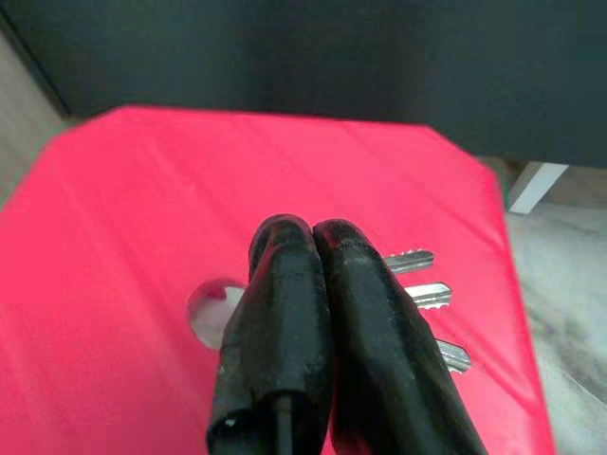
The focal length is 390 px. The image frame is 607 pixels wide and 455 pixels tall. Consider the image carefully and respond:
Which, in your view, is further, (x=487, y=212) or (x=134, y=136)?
(x=134, y=136)

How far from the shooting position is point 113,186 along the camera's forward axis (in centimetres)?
18.5

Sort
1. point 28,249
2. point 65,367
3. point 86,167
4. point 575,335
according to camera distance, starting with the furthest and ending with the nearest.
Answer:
point 575,335 > point 86,167 > point 28,249 > point 65,367

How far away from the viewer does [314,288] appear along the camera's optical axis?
6.2 centimetres

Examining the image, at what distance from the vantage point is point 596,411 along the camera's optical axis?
527 millimetres

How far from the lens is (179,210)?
6.85 inches

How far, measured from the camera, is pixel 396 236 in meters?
0.166

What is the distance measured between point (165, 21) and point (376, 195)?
1.116ft

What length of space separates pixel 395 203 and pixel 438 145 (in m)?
0.049

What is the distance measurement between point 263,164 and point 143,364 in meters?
0.105

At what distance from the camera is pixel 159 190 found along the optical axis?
18.3cm

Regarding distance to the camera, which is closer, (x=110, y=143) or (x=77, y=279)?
(x=77, y=279)

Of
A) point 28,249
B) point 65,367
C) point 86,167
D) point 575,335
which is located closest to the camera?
point 65,367

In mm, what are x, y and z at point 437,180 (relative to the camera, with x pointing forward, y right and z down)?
(184, 64, -21)

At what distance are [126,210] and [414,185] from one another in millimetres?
137

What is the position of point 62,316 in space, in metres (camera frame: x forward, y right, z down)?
(0.147, -0.095, 0.036)

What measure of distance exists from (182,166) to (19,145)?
423mm

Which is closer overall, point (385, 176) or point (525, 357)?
point (525, 357)

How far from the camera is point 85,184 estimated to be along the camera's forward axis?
0.186 meters

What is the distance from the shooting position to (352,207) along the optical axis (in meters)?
0.175

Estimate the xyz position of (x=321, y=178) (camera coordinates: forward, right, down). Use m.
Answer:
(0.184, 0.008, -0.022)

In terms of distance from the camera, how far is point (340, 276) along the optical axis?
0.067 m

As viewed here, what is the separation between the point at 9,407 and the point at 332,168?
6.20 inches
